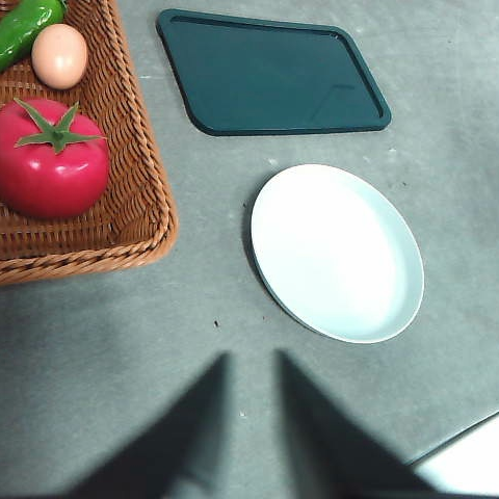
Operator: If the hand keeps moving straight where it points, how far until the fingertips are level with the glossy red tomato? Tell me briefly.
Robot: Roughly 0.195 m.
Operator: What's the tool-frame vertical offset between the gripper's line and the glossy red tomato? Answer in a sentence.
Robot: I'd say 0.007 m up.
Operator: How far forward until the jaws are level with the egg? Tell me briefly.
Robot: 0.311 m from the fingertips.
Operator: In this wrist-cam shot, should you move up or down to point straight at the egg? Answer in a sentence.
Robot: It has to go up to point at the egg.
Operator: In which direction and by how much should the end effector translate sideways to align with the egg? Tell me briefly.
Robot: Roughly 0.157 m to the left for the egg.
